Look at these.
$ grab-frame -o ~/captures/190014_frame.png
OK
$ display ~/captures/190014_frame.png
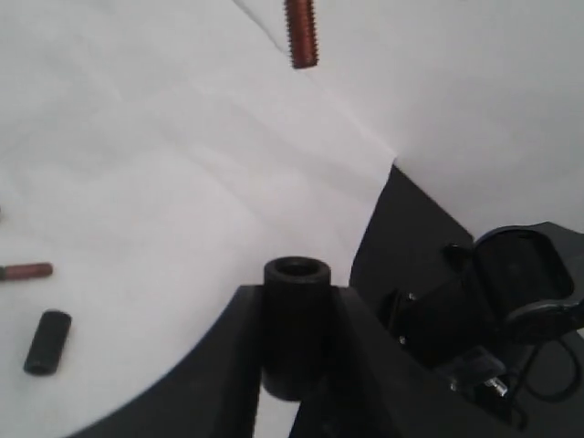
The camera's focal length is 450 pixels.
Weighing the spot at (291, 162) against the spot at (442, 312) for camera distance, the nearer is the spot at (442, 312).
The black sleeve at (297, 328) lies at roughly ten centimetres from the camera.
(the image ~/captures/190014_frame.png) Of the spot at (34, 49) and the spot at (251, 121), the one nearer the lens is the spot at (34, 49).
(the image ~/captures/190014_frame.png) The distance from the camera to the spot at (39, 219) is thirty-two centimetres.
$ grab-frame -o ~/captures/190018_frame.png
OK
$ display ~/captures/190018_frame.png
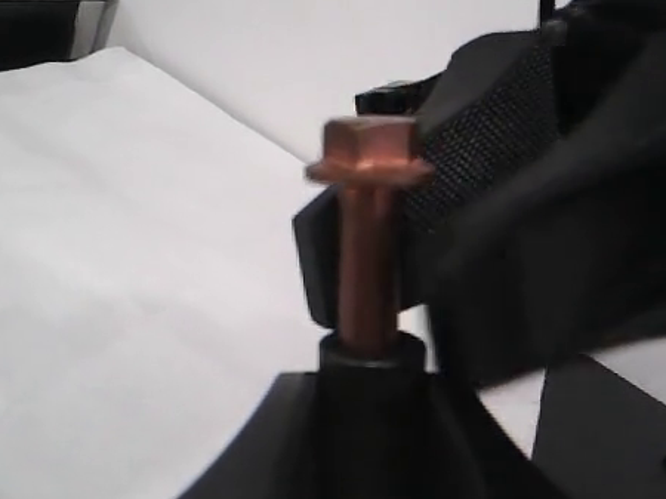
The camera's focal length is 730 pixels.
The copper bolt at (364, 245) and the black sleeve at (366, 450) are three centimetres apart.
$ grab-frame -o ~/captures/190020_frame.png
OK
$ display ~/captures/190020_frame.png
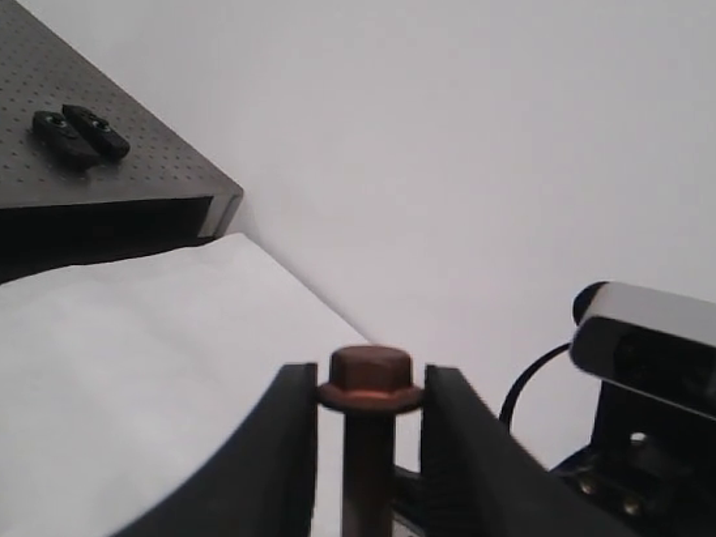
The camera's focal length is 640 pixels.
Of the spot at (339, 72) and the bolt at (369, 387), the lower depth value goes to the bolt at (369, 387).
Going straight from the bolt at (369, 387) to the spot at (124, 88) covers ninety-one centimetres.
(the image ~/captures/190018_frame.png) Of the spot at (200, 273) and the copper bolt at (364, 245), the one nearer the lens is the copper bolt at (364, 245).
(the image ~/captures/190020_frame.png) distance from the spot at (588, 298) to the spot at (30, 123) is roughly sixty-eight centimetres
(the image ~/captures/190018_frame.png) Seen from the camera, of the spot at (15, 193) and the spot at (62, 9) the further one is the spot at (62, 9).
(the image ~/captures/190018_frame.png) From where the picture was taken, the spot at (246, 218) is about sixty-six centimetres away.
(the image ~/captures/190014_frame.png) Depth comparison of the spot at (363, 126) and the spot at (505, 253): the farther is the spot at (363, 126).
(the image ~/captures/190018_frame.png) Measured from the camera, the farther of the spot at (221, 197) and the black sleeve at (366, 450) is the spot at (221, 197).
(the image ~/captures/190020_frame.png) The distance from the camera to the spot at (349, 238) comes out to eighty-one centimetres.
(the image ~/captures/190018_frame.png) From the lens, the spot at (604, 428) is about sixty-four centimetres away.
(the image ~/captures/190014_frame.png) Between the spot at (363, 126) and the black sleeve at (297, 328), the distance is sixty-two centimetres.
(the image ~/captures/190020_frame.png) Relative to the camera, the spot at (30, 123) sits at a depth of seventy-one centimetres.
